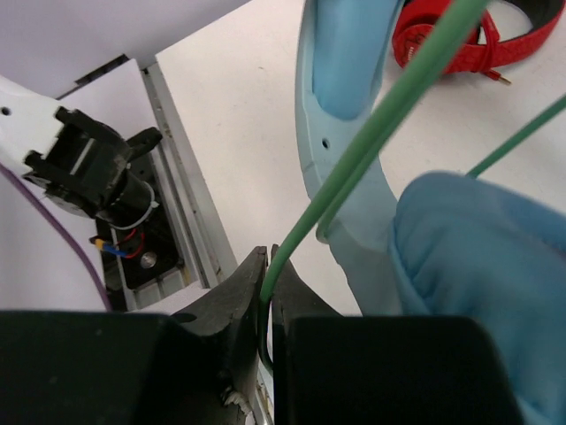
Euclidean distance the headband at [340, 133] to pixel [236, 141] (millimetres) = 325
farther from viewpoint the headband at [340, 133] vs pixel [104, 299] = pixel [104, 299]
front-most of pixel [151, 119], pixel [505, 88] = pixel [505, 88]
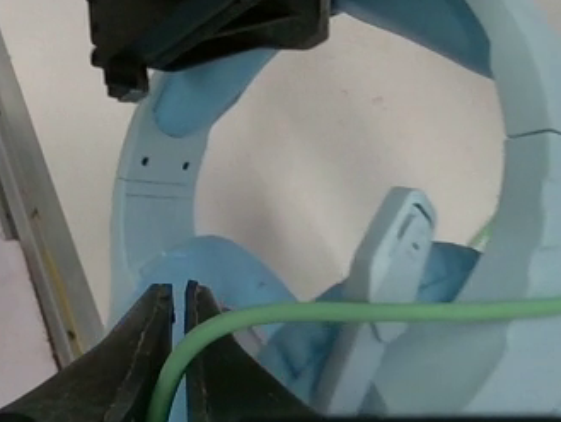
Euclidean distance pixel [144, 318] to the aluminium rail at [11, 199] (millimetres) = 355
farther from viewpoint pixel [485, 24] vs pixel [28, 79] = pixel [28, 79]
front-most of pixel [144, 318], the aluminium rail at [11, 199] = pixel [144, 318]
